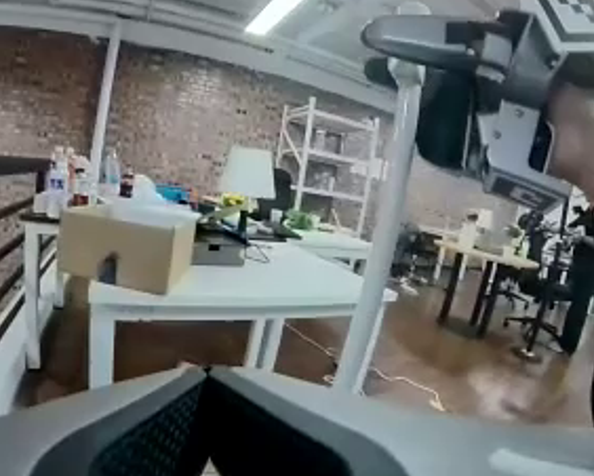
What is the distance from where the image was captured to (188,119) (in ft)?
10.756

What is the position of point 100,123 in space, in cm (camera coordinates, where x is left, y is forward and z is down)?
(193.6, 266.0, -117.9)

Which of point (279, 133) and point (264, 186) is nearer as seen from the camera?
point (264, 186)

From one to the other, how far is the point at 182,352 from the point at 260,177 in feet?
3.742

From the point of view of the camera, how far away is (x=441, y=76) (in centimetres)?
24.7

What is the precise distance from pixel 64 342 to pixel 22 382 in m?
0.403

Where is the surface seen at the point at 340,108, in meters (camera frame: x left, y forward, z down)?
(-0.652, 4.339, -1.775)

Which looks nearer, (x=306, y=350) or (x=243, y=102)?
(x=306, y=350)

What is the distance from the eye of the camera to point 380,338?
250.3 centimetres

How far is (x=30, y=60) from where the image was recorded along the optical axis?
87.56 inches

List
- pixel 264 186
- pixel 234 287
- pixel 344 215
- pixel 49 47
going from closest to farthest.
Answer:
pixel 234 287 < pixel 264 186 < pixel 49 47 < pixel 344 215

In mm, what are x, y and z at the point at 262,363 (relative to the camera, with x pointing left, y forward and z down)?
(141, 1439, 582)

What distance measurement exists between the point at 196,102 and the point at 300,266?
9.779 ft

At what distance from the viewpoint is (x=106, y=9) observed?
7.926ft

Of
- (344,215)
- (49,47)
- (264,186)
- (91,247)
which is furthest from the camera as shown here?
(344,215)

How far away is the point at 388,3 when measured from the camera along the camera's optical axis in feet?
9.301

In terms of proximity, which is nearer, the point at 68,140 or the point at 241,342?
the point at 241,342

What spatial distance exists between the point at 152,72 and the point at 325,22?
74.64 inches

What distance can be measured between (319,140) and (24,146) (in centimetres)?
328.2

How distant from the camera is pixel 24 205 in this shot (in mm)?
1167

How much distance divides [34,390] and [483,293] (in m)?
3.690

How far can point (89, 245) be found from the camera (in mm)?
532

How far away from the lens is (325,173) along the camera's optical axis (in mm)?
3849
